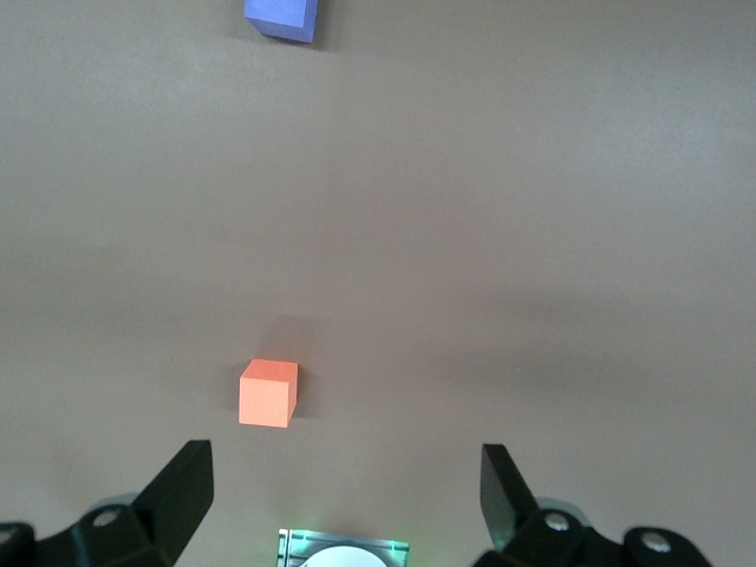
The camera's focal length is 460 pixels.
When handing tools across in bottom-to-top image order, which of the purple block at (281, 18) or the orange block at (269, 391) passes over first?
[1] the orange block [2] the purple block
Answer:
1
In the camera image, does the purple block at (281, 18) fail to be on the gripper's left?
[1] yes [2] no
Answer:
2
